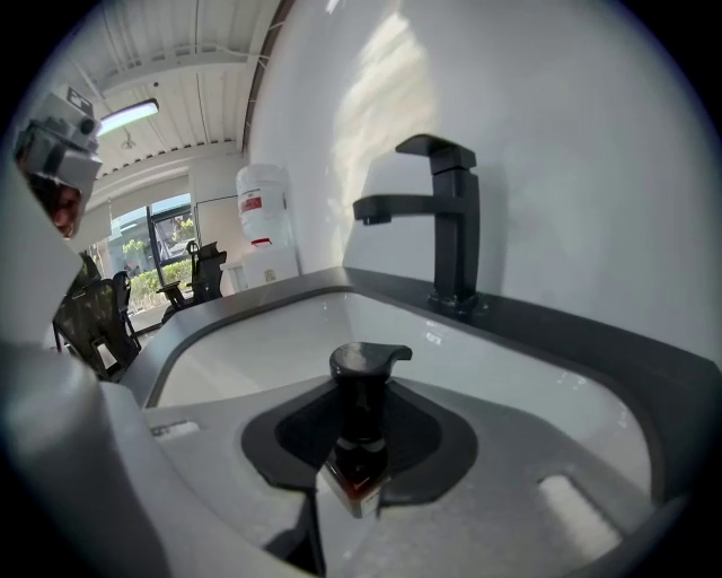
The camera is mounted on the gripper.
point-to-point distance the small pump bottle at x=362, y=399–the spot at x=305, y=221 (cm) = 75.3
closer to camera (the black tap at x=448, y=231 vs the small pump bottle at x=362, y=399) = small pump bottle
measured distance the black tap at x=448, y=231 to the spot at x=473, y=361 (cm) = 13.8
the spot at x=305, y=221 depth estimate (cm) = 70.1
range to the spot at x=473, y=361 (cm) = 14.5
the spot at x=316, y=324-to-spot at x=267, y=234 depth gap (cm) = 51.8
